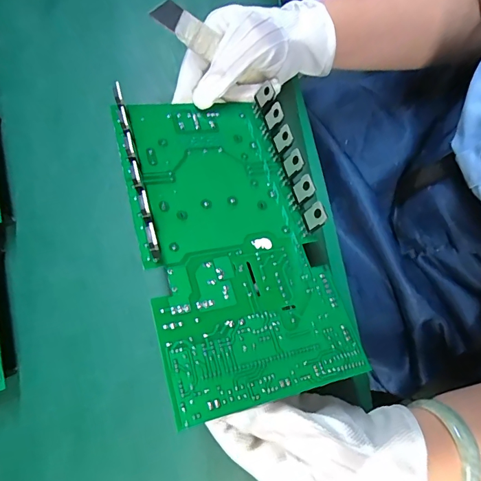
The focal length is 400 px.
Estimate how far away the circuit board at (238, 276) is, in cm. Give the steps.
Endpoints: (117, 82), (199, 422)
Real size ≈ 23.5 cm
Apparent size = √((199 - 117)² + (422 - 82)²) = 350 px
Depth = focal length · real size / apparent size = 400 · 23.5 / 350 = 26.9 cm
